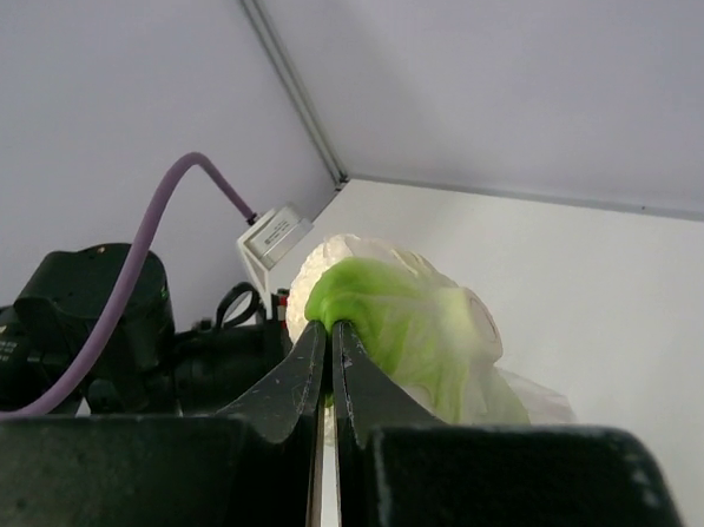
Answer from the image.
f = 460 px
Question: Which is farther from the spot the photo was taken from, the spot at pixel (x=118, y=317) or the spot at pixel (x=560, y=246)?
Answer: the spot at pixel (x=560, y=246)

Question: Which is farther from the spot the photo was taken from, the spot at pixel (x=231, y=343) or the spot at pixel (x=119, y=234)?
Answer: the spot at pixel (x=119, y=234)

Question: Which is farther from the spot the photo was taken from, the spot at pixel (x=41, y=267) or the spot at pixel (x=532, y=105)?
Answer: the spot at pixel (x=532, y=105)

